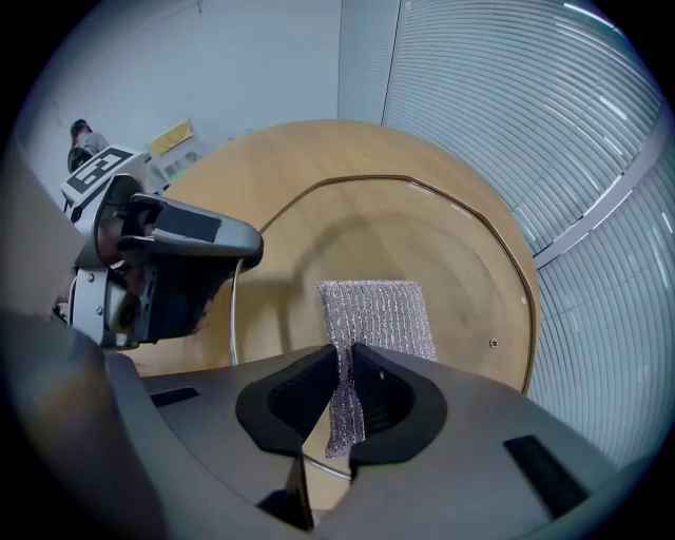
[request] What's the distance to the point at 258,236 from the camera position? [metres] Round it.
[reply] Somewhere near 0.12 metres.
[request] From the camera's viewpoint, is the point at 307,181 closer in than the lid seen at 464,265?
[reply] no
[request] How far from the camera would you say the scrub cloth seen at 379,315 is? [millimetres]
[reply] The scrub cloth seen at 379,315 sits about 117 millimetres away.
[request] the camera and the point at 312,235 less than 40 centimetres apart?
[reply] yes
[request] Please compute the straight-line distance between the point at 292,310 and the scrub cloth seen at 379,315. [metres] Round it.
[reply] Just about 0.10 metres.
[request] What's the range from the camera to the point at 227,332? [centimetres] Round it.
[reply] Roughly 15 centimetres.
